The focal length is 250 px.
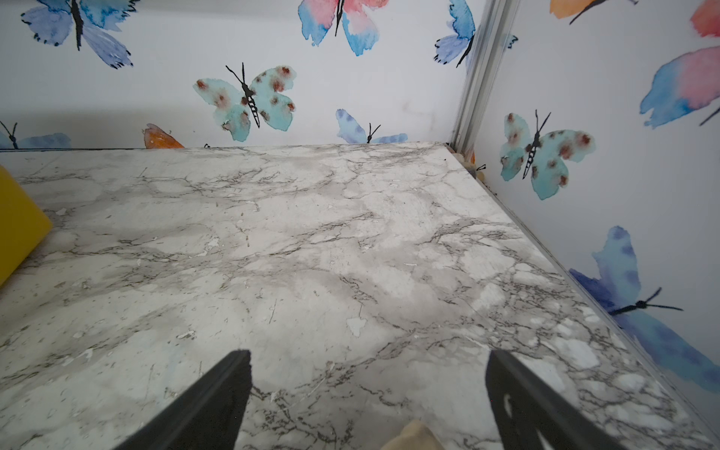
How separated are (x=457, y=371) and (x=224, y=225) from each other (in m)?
0.259

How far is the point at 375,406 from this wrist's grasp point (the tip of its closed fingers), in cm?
9.2

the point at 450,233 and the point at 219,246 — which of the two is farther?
the point at 450,233

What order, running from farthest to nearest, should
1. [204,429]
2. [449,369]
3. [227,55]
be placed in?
[227,55] > [449,369] > [204,429]

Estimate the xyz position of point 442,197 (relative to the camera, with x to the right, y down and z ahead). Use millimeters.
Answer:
(111, -34, 347)

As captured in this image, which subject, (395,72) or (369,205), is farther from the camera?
(395,72)

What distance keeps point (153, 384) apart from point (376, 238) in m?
0.206

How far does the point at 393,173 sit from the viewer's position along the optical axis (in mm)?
384

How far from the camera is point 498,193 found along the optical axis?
1.372 feet

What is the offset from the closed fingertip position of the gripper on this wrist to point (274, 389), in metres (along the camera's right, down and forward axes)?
(-0.058, 0.052, 0.072)

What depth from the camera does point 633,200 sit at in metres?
0.257

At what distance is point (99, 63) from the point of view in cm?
34.8

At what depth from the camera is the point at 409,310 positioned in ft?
0.710

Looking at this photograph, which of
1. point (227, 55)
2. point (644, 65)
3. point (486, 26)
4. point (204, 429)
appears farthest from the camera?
point (486, 26)

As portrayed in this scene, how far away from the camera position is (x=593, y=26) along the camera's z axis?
27.6cm

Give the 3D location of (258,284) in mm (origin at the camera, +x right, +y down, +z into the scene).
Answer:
(-91, 51, 224)

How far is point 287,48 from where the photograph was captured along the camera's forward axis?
1.232 feet

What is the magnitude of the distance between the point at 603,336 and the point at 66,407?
1.273 feet

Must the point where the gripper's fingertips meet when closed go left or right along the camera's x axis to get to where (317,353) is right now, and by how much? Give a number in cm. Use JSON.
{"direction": "left", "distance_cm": 3.3}

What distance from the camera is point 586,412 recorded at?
17.1cm

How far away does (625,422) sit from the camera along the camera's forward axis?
16.9 centimetres

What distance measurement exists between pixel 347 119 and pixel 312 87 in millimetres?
74

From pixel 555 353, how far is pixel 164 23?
55.9 cm

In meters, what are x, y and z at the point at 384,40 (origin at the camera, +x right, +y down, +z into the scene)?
(0.036, -0.267, 0.395)

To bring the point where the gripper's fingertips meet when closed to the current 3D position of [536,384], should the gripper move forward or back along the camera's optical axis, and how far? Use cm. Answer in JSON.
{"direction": "back", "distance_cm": 2.1}

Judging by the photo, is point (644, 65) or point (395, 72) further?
point (395, 72)

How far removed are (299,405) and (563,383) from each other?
0.616ft
